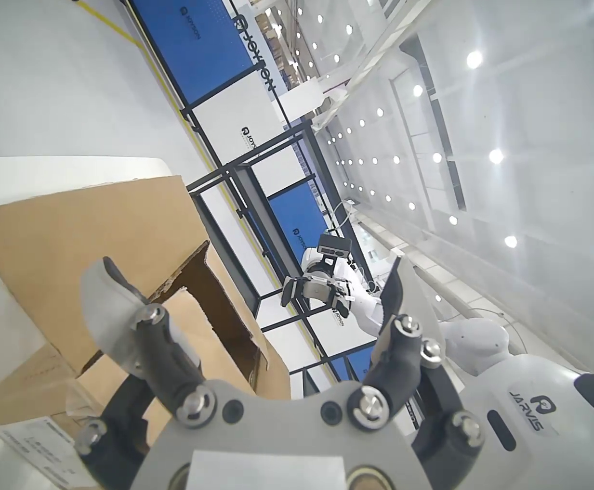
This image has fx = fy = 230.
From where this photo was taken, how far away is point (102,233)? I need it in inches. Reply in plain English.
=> From where the picture was taken, point (102,233) is about 7.6 in away.
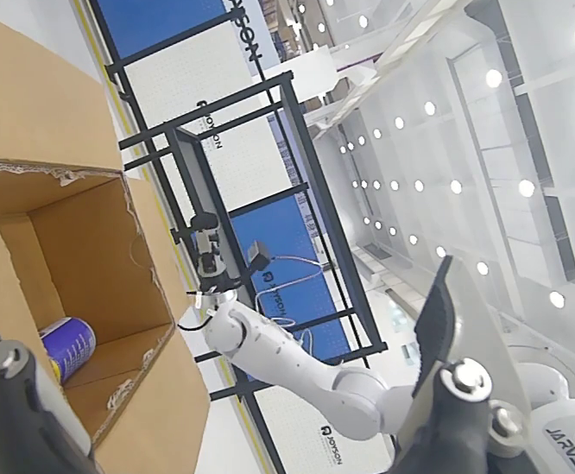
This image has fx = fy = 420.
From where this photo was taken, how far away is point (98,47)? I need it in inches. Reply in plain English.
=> From where the picture was taken, point (98,47) is about 119.5 in away.
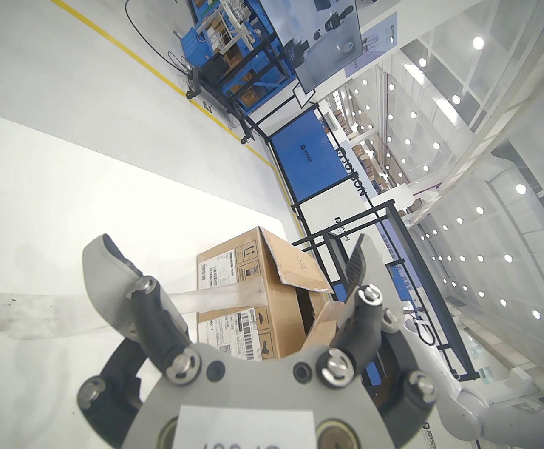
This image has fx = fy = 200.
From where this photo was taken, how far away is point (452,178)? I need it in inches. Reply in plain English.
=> From where the picture was taken, point (452,178) is about 158.6 in away.
